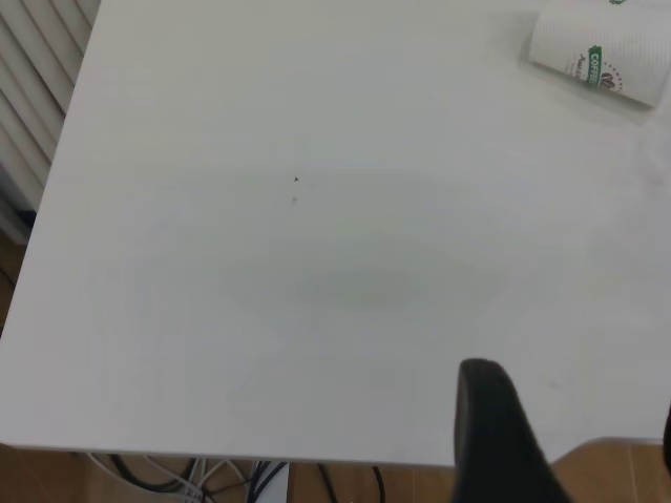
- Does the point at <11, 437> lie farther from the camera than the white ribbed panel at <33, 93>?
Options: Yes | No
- No
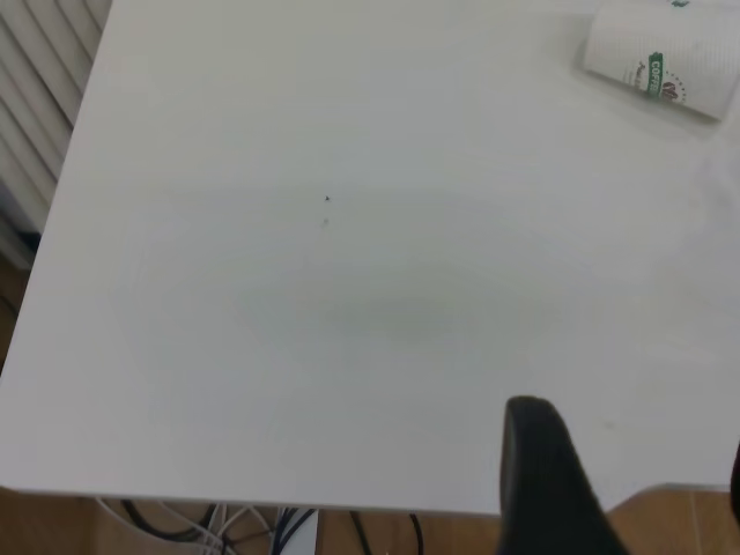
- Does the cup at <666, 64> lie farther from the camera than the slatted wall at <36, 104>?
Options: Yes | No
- No
